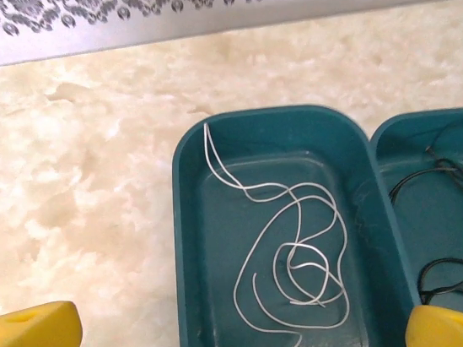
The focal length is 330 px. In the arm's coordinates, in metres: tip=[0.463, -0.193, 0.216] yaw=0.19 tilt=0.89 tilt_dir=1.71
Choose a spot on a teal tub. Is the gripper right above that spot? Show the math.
Teal tub: at (182, 247)
Going straight down, the gripper lands at: (227, 340)
Error right in the image ≈ -0.034 m
Error up in the image ≈ 0.061 m
Image right, in the arm's axes = (cos(yaw), sin(yaw)) = (cos(0.19), sin(0.19)) = (0.982, 0.189)
Image up, in the arm's axes = (-sin(yaw), cos(yaw)) = (-0.189, 0.982)
Move = error right · image right + error up · image up = -0.034 · (0.982, 0.189) + 0.061 · (-0.189, 0.982) = (-0.045, 0.053) m
Goal = tip + move = (0.463, -0.193) + (-0.045, 0.053) = (0.418, -0.140) m
Distance to move = √((-0.045)² + 0.053²) = 0.070 m
Lined up (within 0.02 m)? 0.070 ≥ 0.02, so no
